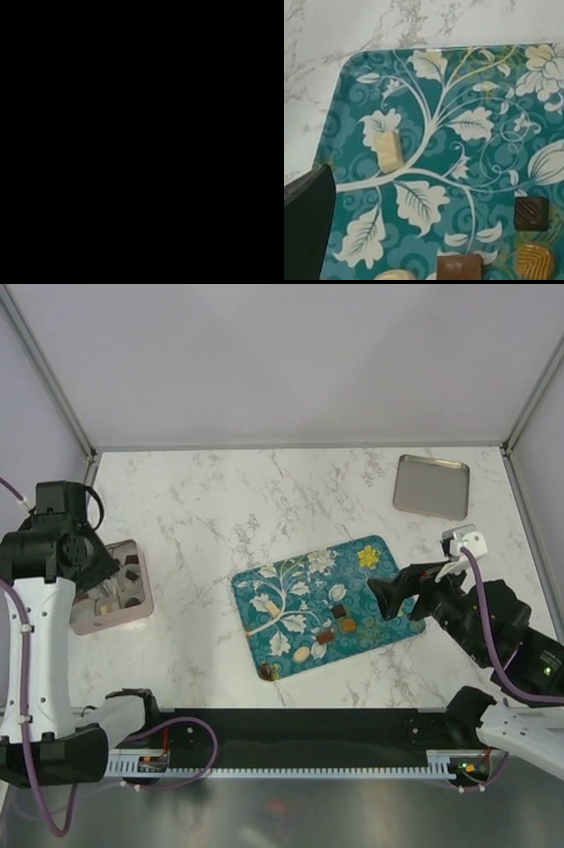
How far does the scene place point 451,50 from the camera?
0.508 m

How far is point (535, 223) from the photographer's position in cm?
40.7

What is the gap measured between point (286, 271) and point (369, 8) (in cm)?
50.7

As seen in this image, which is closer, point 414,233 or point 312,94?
point 414,233

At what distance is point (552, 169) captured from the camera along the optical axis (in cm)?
43.0

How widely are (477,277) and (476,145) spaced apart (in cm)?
11.9

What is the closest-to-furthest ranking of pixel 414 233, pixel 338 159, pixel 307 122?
pixel 414 233, pixel 338 159, pixel 307 122

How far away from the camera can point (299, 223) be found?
0.416 feet

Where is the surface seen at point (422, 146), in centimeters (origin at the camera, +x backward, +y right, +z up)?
(-48.5, 0.0, -0.6)

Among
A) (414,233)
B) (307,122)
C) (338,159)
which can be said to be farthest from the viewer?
(307,122)

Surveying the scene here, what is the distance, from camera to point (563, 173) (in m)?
0.426

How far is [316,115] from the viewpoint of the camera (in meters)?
0.553

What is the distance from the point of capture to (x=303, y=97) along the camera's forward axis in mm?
570

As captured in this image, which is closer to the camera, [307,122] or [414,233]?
[414,233]

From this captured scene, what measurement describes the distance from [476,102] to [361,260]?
0.172 m

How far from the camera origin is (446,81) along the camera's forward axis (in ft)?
1.663

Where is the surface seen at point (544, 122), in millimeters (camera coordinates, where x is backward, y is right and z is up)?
(-450, 106, 15)

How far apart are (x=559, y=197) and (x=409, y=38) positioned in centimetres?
24.0

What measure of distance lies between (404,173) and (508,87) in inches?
4.86

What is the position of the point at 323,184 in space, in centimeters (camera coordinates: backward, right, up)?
(-14.5, -2.7, -1.2)

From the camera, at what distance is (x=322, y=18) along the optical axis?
2.011 ft

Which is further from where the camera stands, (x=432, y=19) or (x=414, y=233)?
(x=432, y=19)

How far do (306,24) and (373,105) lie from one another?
0.159 metres
